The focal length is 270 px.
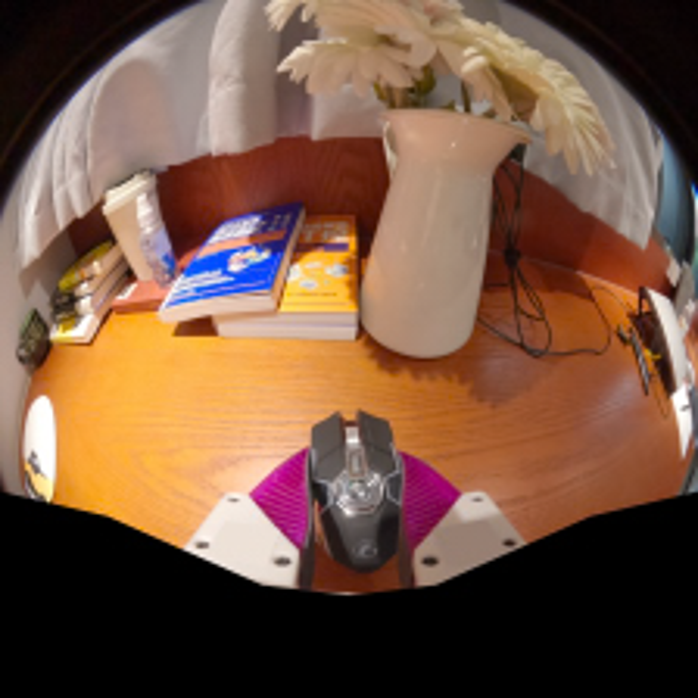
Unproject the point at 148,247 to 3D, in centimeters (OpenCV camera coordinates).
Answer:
(-25.2, -12.5, 25.1)

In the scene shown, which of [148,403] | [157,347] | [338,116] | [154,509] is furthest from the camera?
[157,347]

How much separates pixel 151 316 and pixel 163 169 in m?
0.219

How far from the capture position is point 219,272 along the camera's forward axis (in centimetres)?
26.6

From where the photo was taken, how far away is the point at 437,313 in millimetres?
223

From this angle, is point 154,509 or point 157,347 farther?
point 157,347

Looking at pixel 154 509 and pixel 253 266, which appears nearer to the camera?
pixel 154 509

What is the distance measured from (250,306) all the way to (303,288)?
58mm

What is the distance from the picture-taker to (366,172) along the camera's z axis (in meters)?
0.328

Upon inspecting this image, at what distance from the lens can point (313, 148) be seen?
0.974 feet

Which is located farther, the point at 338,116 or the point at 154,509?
the point at 338,116

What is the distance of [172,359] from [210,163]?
11.50 inches

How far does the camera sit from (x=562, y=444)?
0.643ft

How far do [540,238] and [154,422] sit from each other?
628 mm

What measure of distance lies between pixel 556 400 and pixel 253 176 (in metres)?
0.489

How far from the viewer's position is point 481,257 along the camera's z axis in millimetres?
201

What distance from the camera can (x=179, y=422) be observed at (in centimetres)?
21.4

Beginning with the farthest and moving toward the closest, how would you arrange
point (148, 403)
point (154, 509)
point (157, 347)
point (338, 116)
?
point (157, 347) > point (148, 403) > point (338, 116) > point (154, 509)

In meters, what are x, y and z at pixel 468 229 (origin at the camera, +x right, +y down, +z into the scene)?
(0.089, -0.089, 0.176)

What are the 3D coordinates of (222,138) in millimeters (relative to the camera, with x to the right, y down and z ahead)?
(-112, -184, 164)

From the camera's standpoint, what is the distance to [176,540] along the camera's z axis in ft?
0.465

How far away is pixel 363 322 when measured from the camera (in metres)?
0.271

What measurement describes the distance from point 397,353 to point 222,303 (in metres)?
0.178
